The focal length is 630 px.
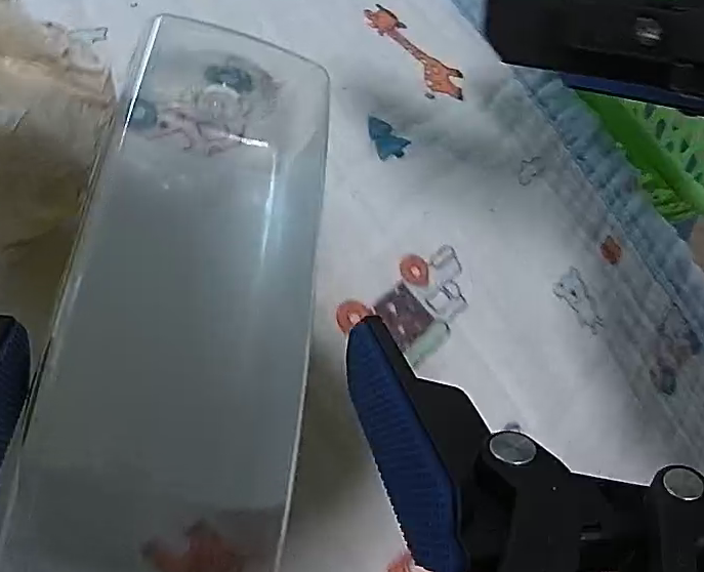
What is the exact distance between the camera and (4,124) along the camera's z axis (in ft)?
0.341

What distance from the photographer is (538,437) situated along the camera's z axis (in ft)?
0.664

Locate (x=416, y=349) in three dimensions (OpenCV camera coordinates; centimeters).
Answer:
(2.0, 1.9, 19.2)

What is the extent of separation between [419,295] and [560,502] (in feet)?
0.410

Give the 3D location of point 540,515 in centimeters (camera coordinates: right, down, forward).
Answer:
(2.5, 3.0, 7.5)

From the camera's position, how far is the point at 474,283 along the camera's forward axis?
0.213 metres

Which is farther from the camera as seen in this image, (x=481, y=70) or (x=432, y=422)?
(x=481, y=70)

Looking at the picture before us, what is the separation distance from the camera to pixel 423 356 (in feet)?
0.631

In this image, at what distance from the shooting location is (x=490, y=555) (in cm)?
7.4

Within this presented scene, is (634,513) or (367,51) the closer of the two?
(634,513)

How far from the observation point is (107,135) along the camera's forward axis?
0.122 meters

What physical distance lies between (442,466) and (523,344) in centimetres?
13.5

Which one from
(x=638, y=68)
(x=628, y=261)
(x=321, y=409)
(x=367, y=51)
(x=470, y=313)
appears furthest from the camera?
(x=628, y=261)

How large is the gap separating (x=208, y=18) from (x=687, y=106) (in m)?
0.161

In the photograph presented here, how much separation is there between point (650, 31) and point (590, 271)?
0.153m

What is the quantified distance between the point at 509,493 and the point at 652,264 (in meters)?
0.222

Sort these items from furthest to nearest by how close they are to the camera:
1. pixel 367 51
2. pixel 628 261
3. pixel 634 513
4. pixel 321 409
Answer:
pixel 628 261
pixel 367 51
pixel 321 409
pixel 634 513

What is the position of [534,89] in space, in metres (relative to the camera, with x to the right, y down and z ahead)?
(0.087, -0.084, 0.271)

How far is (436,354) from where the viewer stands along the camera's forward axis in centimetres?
19.5

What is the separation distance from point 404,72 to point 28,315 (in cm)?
16.6

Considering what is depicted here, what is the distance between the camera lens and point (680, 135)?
0.445m

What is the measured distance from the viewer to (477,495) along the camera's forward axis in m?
0.083

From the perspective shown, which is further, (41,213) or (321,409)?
(321,409)
